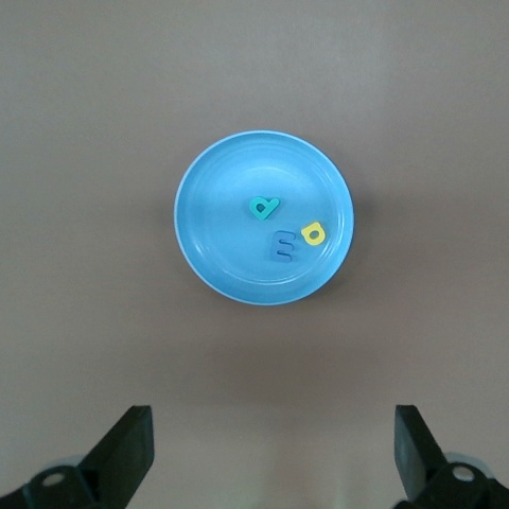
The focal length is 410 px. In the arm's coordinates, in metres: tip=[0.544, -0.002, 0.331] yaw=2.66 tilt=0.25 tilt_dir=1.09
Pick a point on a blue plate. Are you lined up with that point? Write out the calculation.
Blue plate: pixel (263, 214)
Spot straight below the gripper: (291, 218)
Error right in the picture ≈ -0.031 m
Error up in the picture ≈ 0.006 m
Picture right, in the arm's axes = (cos(yaw), sin(yaw)) = (cos(2.66), sin(2.66)) = (-0.886, 0.463)
Picture up, in the arm's axes = (-sin(yaw), cos(yaw)) = (-0.463, -0.886)
Move = error right × picture right + error up × picture up = -0.031 × (-0.886, 0.463) + 0.006 × (-0.463, -0.886) = (0.025, -0.020) m
New position = tip + move = (0.544, -0.002) + (0.025, -0.020) = (0.569, -0.022) m
Length of the move = √(0.025² + (-0.020)²) = 0.032 m
Lined up (within 0.02 m)? 0.032 ≥ 0.02, so no
